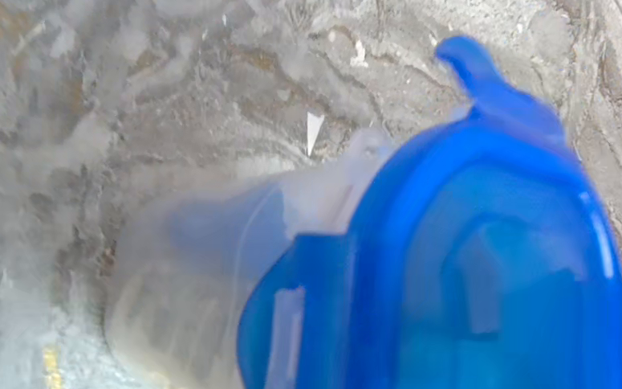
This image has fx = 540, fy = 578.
Between the point at column 385, row 270 and the point at column 437, row 30, the one more in the foreground is the point at column 385, row 270.
Of the point at column 313, row 141 and the point at column 31, row 272, the lower depth value goes to the point at column 31, row 272.
The distance separating the point at column 454, row 216 and the point at column 385, row 270 is roughly 2 cm.
From the lens, the point at column 287, row 158 is about 24 cm away.
